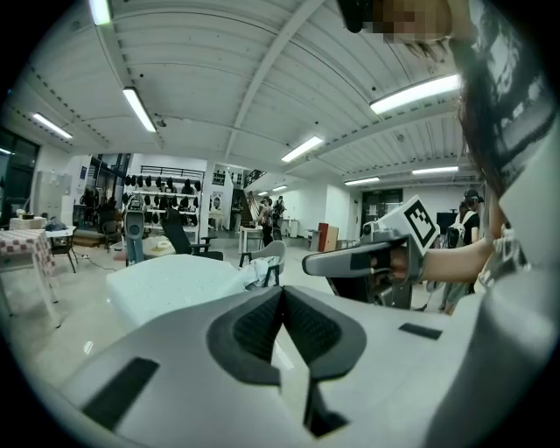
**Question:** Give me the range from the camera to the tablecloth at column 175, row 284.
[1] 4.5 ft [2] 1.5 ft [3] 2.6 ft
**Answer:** 2

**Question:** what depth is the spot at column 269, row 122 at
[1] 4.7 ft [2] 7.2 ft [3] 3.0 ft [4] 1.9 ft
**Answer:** 2

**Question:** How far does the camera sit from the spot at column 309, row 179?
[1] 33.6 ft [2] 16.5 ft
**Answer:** 2

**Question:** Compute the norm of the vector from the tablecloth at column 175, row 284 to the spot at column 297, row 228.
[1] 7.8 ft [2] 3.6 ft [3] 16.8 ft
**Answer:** 3

